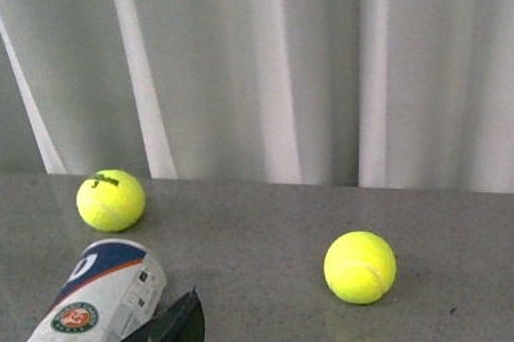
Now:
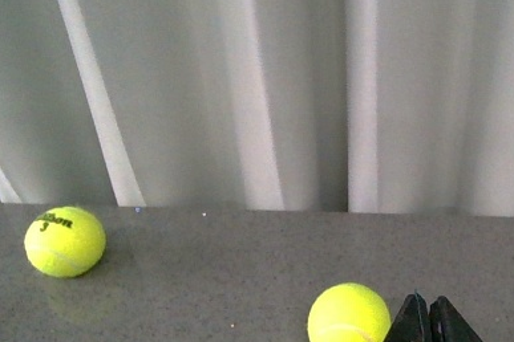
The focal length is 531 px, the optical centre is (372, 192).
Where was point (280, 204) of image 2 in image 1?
[298, 179]
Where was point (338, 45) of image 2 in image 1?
[353, 35]
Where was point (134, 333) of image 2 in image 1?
[172, 276]
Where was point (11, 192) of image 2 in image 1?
[58, 164]
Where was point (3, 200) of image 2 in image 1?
[50, 171]
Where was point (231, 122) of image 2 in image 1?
[257, 102]
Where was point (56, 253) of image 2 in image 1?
[105, 208]
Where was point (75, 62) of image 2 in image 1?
[122, 46]
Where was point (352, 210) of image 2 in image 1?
[362, 185]
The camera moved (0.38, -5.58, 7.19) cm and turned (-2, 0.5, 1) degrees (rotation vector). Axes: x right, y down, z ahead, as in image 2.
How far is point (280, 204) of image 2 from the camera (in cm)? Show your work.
Match in image 1: (298, 179)
Lens distortion: small
With the camera's turn undone = (298, 179) rotated by (2, -0.5, -1) degrees = (293, 162)
Parallax in y = 162 - 204 = -42 px
Pixels from centre = 162 - 192 = -30 px
Depth = (focal length · move down - pixels from centre · move ahead) / parallax = (531 · (-5.58) - (-30) · 7.19) / (-42) = (-2962.98 - (-215.7)) / (-42) = -2747.28 / (-42) = 65.4 cm
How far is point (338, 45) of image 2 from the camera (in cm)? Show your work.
Match in image 1: (353, 35)
Lens distortion: small
With the camera's turn undone = (353, 35) rotated by (2, -0.5, -1) degrees = (345, 15)
Parallax in y = 15 - 45 = -30 px
Pixels from centre = 15 - 192 = -177 px
Depth = (focal length · move down - pixels from centre · move ahead) / parallax = (531 · (-5.58) - (-177) · 7.19) / (-30) = (-2962.98 - (-1272.63)) / (-30) = -1690.35 / (-30) = 56.3 cm
